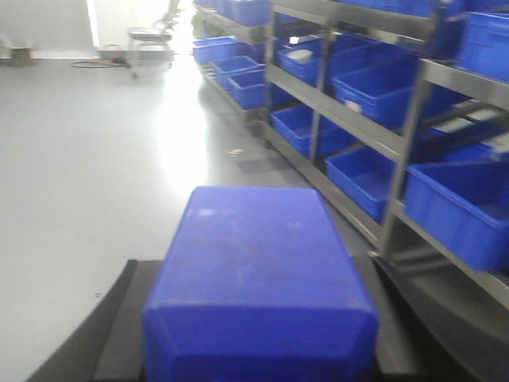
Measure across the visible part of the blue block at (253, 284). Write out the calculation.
Real span ≈ 4.2 cm
Edges: (154, 284), (363, 284)
Span in pixels = 363 - 154 = 209 px
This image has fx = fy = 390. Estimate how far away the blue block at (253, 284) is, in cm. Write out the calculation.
Depth = focal length · real span / span in pixels = 390 · 4.2 / 209 = 7.8 cm
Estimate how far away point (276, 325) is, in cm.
7.3
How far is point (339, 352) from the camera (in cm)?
7.1
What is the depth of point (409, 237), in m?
1.617
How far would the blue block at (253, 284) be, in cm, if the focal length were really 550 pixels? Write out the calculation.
Depth = focal length · real span / span in pixels = 550 · 4.2 / 209 = 11.1 cm
